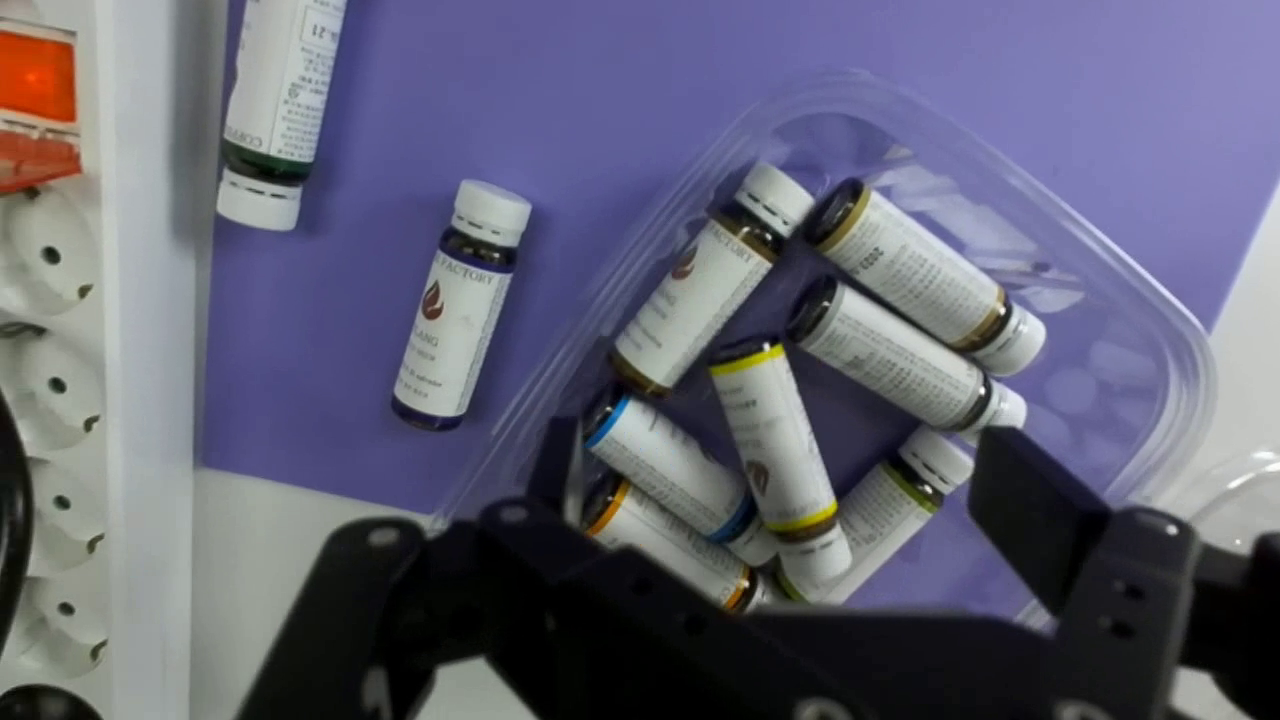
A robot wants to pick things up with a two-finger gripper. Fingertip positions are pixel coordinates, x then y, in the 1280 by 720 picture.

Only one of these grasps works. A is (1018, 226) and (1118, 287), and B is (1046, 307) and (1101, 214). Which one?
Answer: B

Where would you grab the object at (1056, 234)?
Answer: [[998, 318], [1117, 173]]

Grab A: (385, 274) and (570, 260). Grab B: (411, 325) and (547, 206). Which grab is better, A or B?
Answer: A

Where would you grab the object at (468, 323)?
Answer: [[399, 278], [533, 330]]

